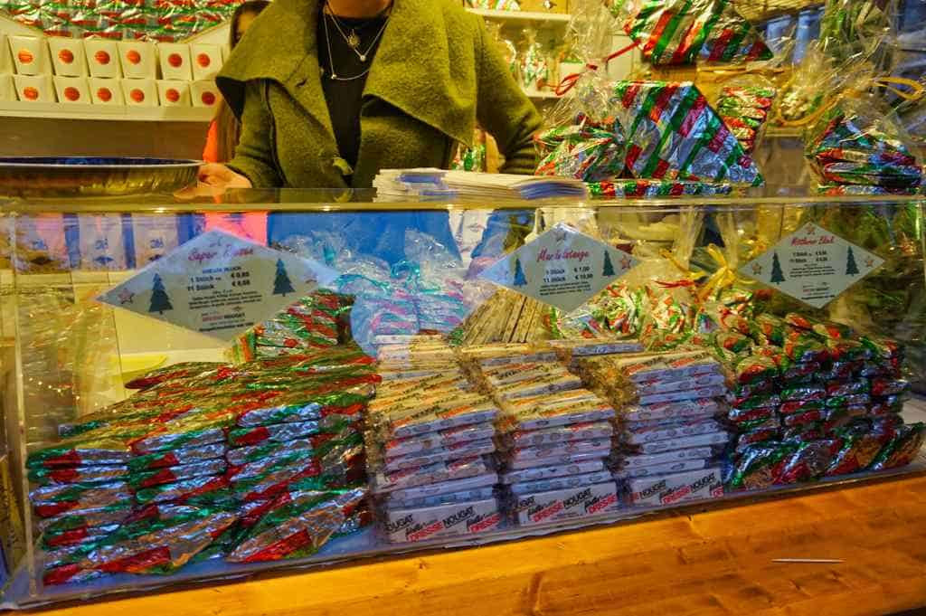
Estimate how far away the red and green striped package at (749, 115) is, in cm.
140.0
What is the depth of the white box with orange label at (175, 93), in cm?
297.5
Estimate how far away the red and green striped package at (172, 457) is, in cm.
76.1
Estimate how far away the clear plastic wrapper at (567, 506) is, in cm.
87.1
